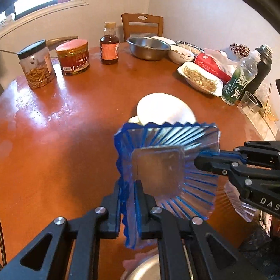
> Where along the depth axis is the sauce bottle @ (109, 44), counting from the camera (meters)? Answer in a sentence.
In this image, the depth of the sauce bottle @ (109, 44) is roughly 0.32 meters.
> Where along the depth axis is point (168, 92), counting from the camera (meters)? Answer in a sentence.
In this image, the depth of point (168, 92) is roughly 0.34 meters.
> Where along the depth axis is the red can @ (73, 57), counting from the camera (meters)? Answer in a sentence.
In this image, the depth of the red can @ (73, 57) is roughly 0.29 meters.
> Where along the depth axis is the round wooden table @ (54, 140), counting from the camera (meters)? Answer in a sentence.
In this image, the depth of the round wooden table @ (54, 140) is roughly 0.22 meters.
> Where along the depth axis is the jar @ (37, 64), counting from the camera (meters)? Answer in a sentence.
In this image, the depth of the jar @ (37, 64) is roughly 0.24 meters.
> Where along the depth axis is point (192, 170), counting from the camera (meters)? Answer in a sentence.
In this image, the depth of point (192, 170) is roughly 0.14 meters.
